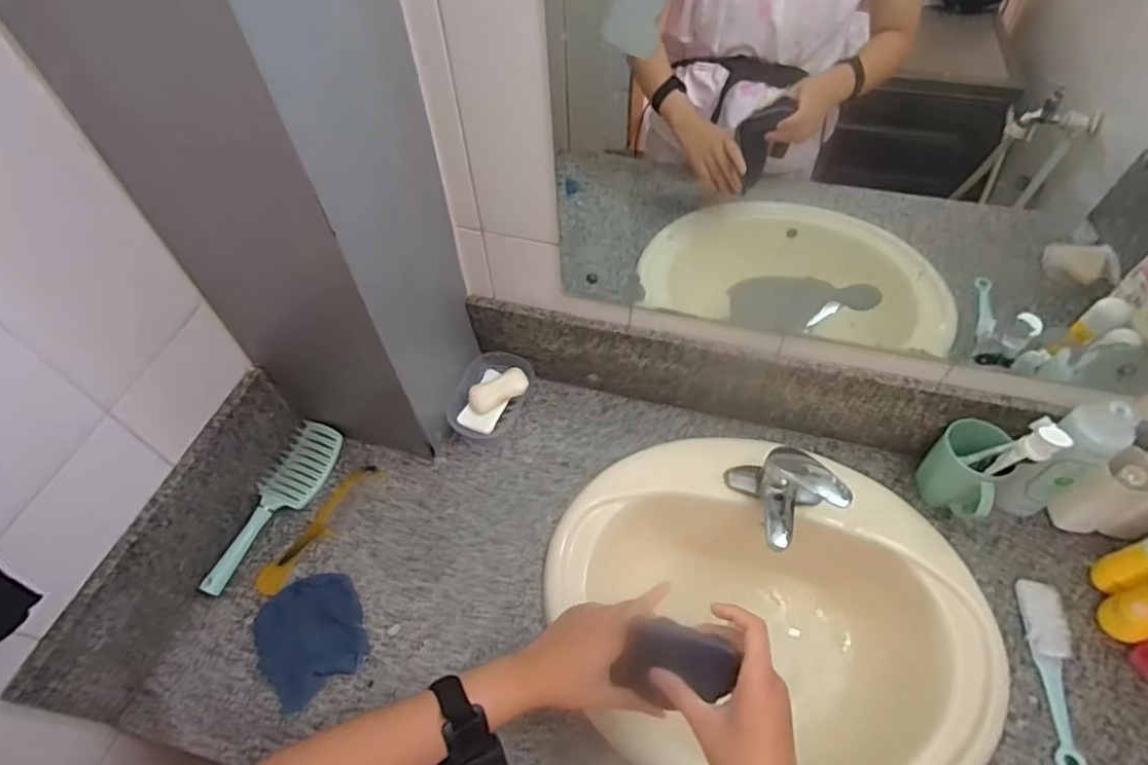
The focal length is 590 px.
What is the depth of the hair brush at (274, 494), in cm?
80.6
